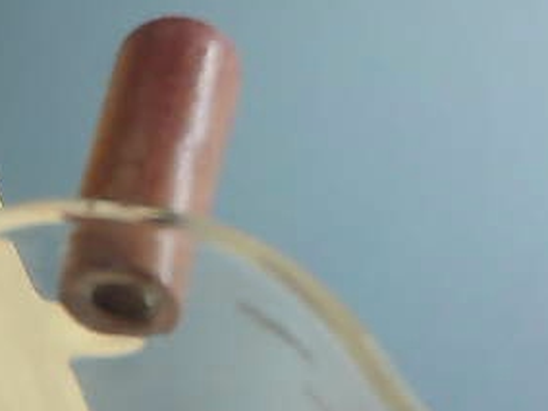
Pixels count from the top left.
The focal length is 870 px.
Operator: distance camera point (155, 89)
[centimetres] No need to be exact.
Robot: around 11 cm
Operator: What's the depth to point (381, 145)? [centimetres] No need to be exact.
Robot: around 72 cm
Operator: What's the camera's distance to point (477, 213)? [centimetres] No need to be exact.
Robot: around 72 cm
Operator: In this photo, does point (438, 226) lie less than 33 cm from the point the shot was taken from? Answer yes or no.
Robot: no
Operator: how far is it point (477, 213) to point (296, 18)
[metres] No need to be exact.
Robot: around 0.21 m
